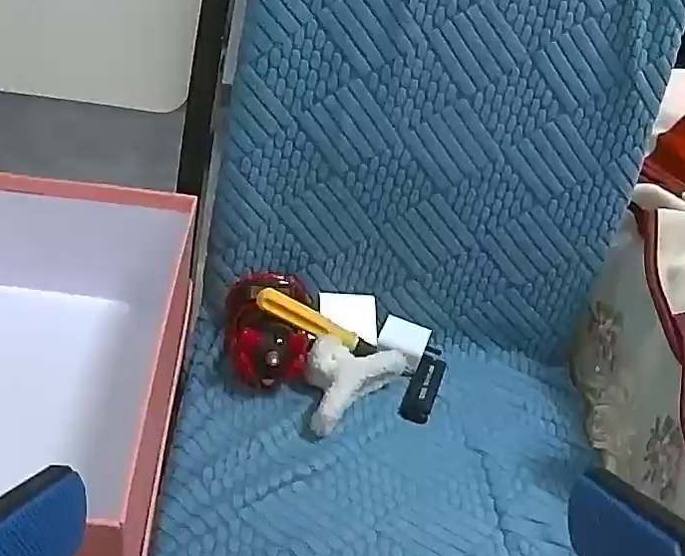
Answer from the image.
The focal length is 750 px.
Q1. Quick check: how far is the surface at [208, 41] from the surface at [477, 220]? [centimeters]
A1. Roughly 28.8 centimetres.

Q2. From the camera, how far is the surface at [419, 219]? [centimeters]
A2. Roughly 68.8 centimetres.

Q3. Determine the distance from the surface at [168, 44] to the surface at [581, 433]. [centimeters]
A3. Roughly 51.4 centimetres.

